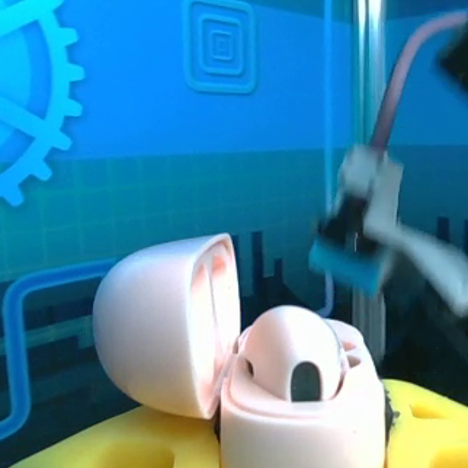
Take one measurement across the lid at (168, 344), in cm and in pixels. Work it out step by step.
Physical span ≈ 2.1 cm
Edges: (161, 244), (173, 412)
Span in the image = √((173 - 161)² + (412 - 244)²) = 168 px
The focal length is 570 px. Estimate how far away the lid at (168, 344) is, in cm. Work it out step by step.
Depth = focal length · physical span / span in the image = 570 · 2.1 / 168 = 7.1 cm
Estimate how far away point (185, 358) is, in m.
0.065
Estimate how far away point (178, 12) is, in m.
0.649
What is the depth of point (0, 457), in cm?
53.4
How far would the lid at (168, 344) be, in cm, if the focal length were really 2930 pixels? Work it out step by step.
Depth = focal length · physical span / span in the image = 2930 · 2.1 / 168 = 36.6 cm
